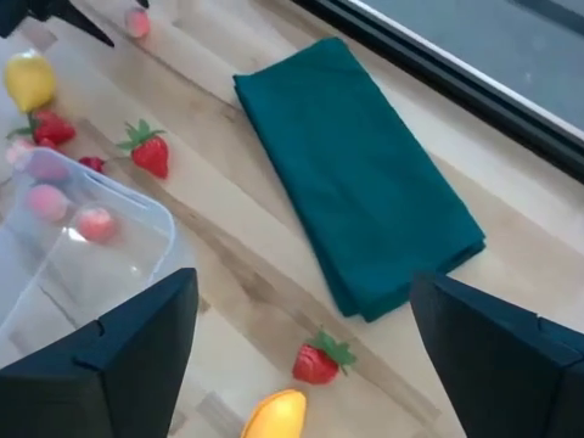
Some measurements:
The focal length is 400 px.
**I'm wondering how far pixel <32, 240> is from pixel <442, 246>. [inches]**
That's roughly 13.6 inches.

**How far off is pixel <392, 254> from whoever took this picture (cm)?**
Depth: 31.0 centimeters.

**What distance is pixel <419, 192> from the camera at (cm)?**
About 32.6 centimeters from the camera.

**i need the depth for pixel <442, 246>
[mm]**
Depth: 305 millimeters.

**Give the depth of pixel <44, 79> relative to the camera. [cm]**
Roughly 36.4 centimeters.

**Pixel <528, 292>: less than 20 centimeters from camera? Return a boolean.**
False

